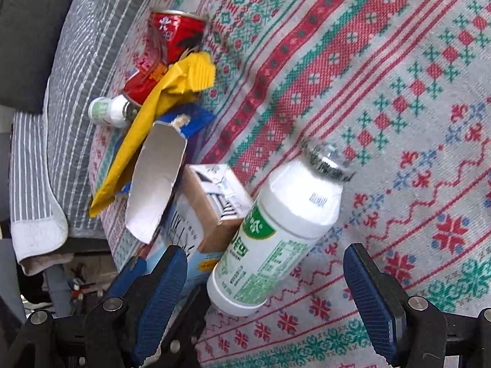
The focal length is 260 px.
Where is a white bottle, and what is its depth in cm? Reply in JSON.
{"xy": [295, 208], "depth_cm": 10.3}
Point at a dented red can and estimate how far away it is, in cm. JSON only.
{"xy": [175, 32], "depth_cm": 16.6}
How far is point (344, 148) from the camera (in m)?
0.12
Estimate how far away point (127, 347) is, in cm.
5.3
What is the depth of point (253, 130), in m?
0.16
